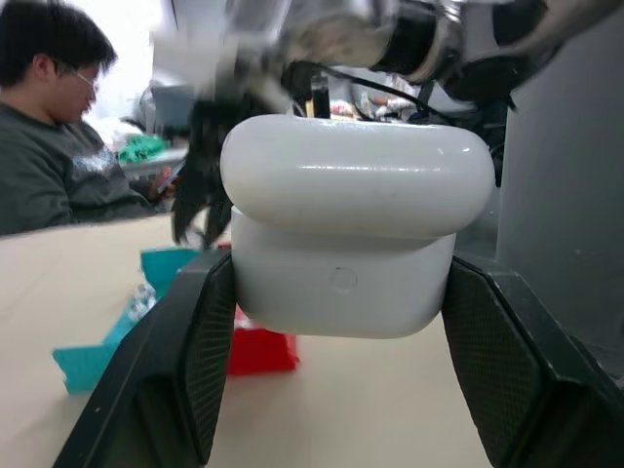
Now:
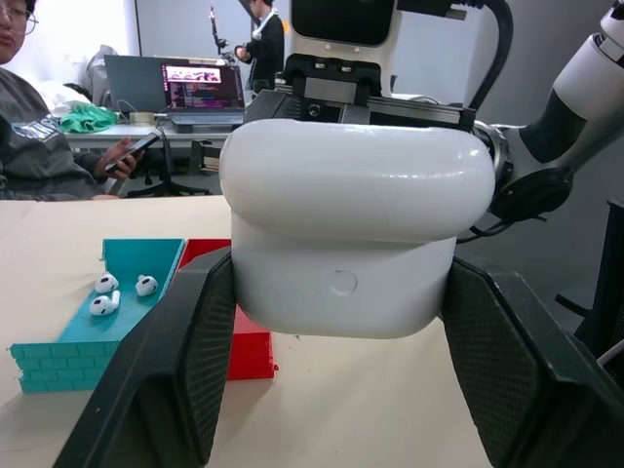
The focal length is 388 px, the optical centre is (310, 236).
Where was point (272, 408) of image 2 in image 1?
[294, 401]
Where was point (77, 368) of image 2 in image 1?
hidden
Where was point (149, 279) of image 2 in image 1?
hidden
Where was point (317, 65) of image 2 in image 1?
moved
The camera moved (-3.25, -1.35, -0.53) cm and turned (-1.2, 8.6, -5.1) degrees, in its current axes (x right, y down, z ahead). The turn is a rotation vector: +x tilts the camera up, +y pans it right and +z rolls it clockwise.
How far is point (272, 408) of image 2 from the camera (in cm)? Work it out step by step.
In image 1: (294, 401)
Lens distortion: small
Without the rotation = (294, 401) rotated by (1.2, -8.6, 5.1) degrees = (221, 390)
Parallax in x = 221 - 272 = -51 px
Pixels from centre = 221 - 310 = -89 px
Depth = (focal length * move right - pixels from centre * move ahead) / parallax = (388 * (-3.25) - (-89) * (-0.53)) / (-51) = (-1261 - 47.17) / (-51) = -1308.17 / (-51) = 25.7 cm
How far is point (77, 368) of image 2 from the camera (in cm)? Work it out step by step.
In image 1: hidden, so can't triangulate
Depth ≈ 24.2 cm
